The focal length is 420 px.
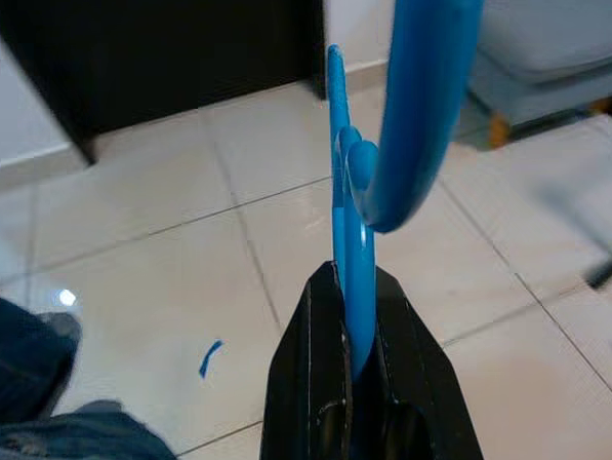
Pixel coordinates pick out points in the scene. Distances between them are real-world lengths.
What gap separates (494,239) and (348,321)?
1.010 m

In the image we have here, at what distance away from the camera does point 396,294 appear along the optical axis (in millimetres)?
84

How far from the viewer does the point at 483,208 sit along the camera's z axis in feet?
3.399

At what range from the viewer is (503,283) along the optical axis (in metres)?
0.916

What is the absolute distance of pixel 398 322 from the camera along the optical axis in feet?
0.252

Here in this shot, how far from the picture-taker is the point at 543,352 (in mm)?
828

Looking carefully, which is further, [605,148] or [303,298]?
[605,148]

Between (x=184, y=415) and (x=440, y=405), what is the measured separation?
87.3 cm

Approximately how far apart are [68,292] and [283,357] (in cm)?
109.6

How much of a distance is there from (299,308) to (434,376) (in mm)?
27

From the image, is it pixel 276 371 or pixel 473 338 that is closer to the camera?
pixel 276 371

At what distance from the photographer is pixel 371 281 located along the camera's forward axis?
7.8 cm

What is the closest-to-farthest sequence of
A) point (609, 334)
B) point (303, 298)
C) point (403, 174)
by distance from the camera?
point (403, 174)
point (303, 298)
point (609, 334)

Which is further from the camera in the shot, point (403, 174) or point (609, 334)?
point (609, 334)

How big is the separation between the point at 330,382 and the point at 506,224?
3.470ft

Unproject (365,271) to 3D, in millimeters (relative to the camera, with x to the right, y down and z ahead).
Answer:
(11, 8, 78)

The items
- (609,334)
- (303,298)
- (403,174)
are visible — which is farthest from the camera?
(609,334)

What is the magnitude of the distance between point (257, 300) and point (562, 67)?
2.840 ft

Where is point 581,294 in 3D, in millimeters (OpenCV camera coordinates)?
(591, 138, 884)

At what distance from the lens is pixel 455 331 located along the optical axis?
2.854 ft

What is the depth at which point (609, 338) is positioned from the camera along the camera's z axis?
82.9 centimetres

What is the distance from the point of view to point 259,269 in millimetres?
978

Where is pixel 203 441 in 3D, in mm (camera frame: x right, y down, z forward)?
(-194, 399, 799)
